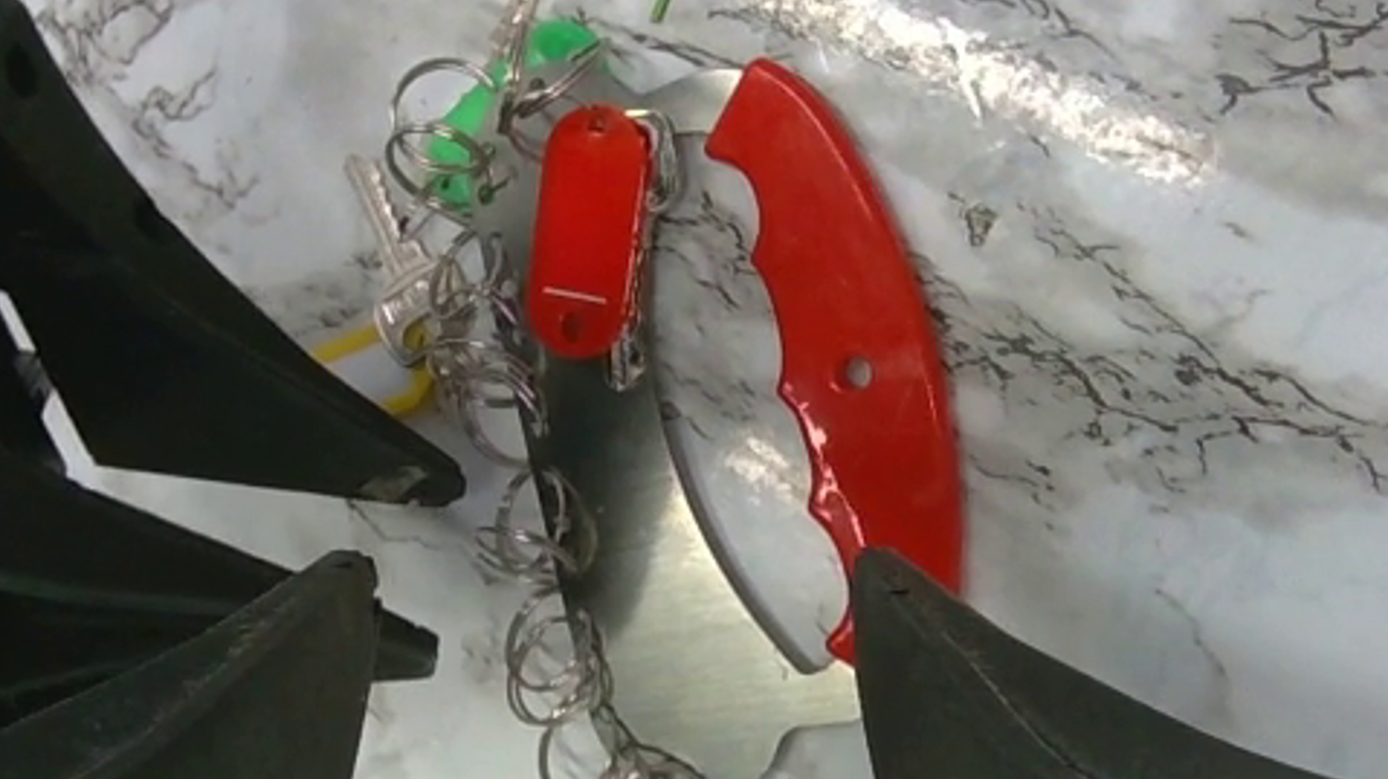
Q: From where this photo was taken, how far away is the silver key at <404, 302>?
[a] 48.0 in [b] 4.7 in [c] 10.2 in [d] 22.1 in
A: c
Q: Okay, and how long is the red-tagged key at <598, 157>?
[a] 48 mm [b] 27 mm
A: a
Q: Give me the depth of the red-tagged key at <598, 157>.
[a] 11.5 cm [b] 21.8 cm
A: b
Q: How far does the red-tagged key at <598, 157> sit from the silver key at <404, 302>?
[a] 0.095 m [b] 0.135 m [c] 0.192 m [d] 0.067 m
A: d
